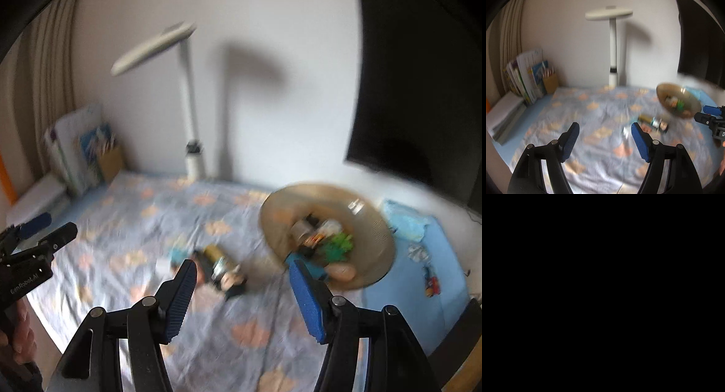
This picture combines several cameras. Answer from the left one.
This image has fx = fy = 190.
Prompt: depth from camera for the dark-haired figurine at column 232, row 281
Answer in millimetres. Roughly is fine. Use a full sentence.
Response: The range from the camera to the dark-haired figurine at column 232, row 281 is 251 mm.

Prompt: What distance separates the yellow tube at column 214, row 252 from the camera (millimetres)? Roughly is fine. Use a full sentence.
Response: The estimated depth of the yellow tube at column 214, row 252 from the camera is 327 mm.

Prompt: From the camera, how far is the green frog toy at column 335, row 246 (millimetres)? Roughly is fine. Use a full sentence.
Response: The distance from the camera to the green frog toy at column 335, row 246 is 319 mm.

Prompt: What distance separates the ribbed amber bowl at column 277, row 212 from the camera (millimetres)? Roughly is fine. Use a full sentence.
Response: The picture puts the ribbed amber bowl at column 277, row 212 at a depth of 372 mm.

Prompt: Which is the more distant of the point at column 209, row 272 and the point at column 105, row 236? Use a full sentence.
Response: Out of the point at column 209, row 272 and the point at column 105, row 236, the one further from the camera is the point at column 105, row 236.

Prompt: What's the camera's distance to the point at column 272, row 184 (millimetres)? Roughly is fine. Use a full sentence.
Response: The picture puts the point at column 272, row 184 at a depth of 498 mm.

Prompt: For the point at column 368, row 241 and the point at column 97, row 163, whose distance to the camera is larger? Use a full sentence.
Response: In terms of distance to the camera, between the point at column 368, row 241 and the point at column 97, row 163 the larger belongs to the point at column 97, row 163.

